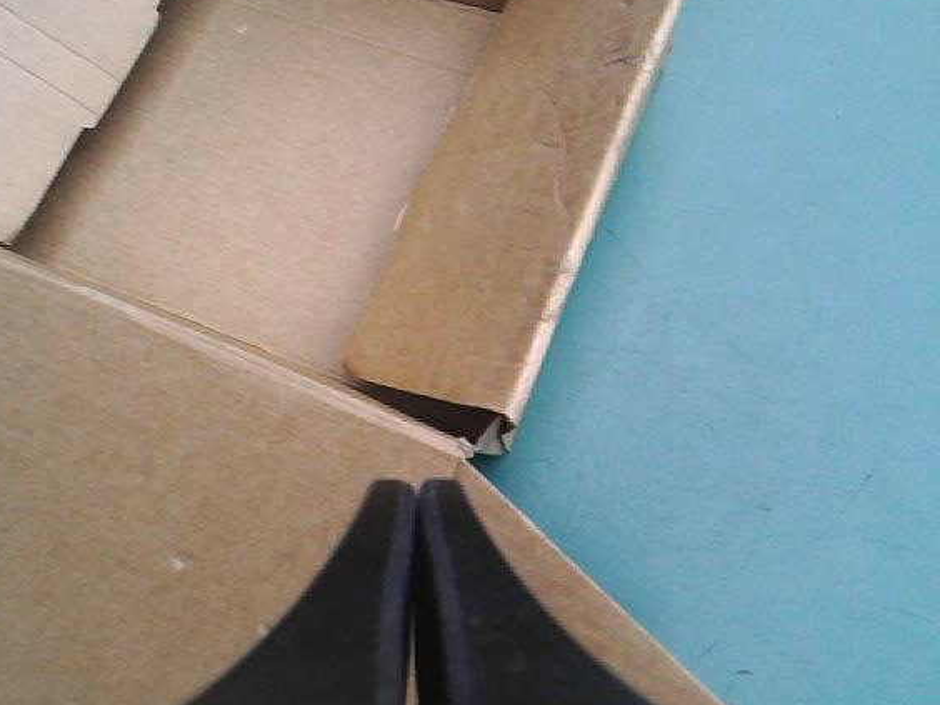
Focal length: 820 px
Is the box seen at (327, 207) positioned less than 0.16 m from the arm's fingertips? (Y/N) N
